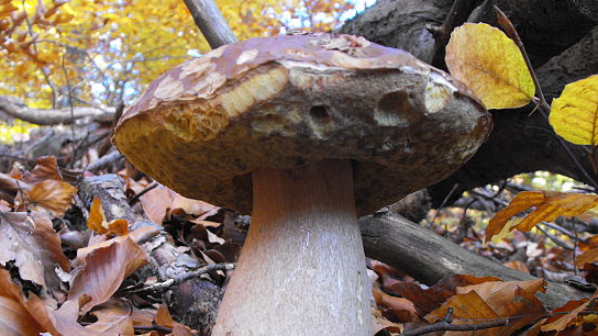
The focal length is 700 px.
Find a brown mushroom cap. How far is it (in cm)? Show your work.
Pixel: (302, 120)
Endpoints: (118, 123), (487, 113)
Size in the image = √((487 − 118)² + (123 − 113)²) = 369 px
Actual size ≈ 14.0 cm
Depth = focal length × actual size ÷ size in the image = 700 × 14.0 ÷ 369 = 26.6 cm
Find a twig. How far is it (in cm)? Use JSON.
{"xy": [441, 327], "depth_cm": 32.1}
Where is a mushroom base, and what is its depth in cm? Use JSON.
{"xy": [297, 304], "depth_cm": 30.1}
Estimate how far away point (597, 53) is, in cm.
44.0
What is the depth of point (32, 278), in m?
0.35
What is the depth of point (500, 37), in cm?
27.7
